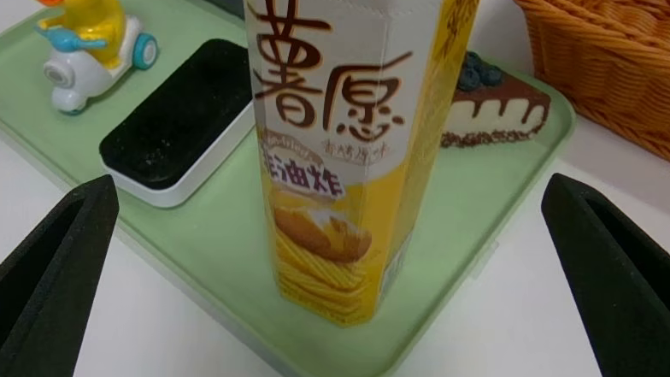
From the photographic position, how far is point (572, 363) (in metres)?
0.294

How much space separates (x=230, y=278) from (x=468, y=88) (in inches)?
7.08

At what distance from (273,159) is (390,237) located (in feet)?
0.194

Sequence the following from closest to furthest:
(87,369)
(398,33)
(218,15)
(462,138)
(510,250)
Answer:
1. (398,33)
2. (87,369)
3. (510,250)
4. (462,138)
5. (218,15)

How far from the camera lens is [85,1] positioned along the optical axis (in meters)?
0.329

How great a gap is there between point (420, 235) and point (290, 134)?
16.5cm

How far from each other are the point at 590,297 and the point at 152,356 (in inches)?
9.33

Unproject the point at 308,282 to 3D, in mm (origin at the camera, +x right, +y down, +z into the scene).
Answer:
(-14, 47, 273)

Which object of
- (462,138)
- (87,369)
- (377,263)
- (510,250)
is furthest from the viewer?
(462,138)

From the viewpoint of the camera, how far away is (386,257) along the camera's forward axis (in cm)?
24.4

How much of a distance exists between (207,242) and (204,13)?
218mm

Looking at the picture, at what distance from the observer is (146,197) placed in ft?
1.048

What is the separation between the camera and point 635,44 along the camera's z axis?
0.314m

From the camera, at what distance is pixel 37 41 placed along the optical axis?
42.1 cm

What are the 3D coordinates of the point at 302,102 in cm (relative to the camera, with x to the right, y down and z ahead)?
(-1.0, -2.7, 17.4)

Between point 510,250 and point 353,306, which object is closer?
point 353,306

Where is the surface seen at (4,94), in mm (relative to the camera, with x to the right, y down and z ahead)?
(-242, -69, 386)

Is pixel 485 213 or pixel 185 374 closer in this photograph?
pixel 185 374

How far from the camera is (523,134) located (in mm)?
374

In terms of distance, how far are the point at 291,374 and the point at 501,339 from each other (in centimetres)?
11.3

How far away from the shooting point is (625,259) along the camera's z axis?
94 mm

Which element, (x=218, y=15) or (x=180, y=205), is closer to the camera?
(x=180, y=205)

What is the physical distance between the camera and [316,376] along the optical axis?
10.94 inches
